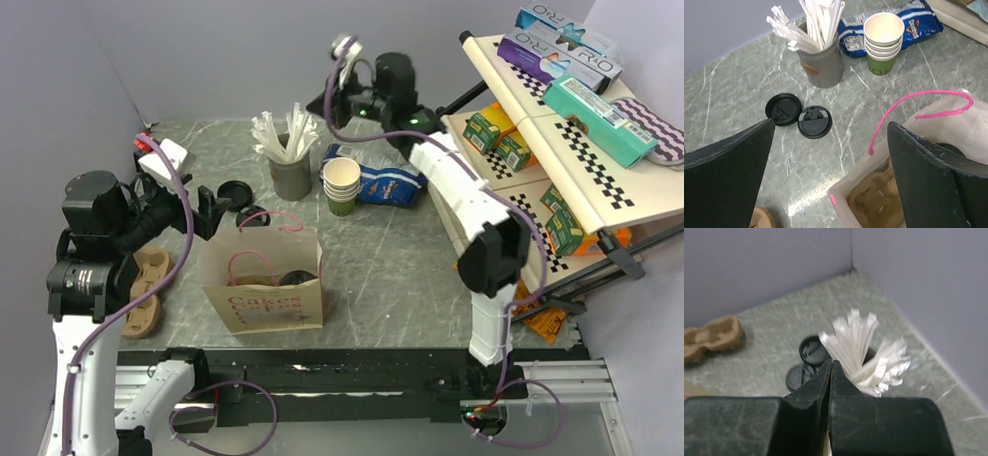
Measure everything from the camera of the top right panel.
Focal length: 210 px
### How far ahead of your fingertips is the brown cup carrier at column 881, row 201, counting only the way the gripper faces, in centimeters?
3.3 cm.

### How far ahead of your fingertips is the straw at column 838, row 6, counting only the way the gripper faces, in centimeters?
34.0 cm.

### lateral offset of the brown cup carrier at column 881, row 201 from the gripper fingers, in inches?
Right: 3.8 in.

